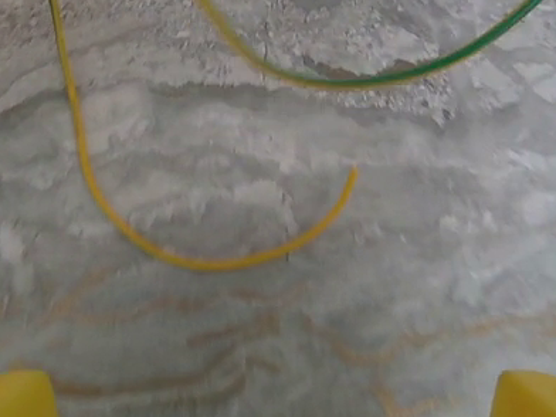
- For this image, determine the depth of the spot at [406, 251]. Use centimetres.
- 14.5 cm
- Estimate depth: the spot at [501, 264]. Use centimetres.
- 14.9 cm
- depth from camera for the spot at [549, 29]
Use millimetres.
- 166 mm
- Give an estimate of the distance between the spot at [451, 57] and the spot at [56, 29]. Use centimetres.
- 10.8 cm
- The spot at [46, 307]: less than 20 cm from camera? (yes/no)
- Yes
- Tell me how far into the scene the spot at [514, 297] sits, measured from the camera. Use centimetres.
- 14.8 cm
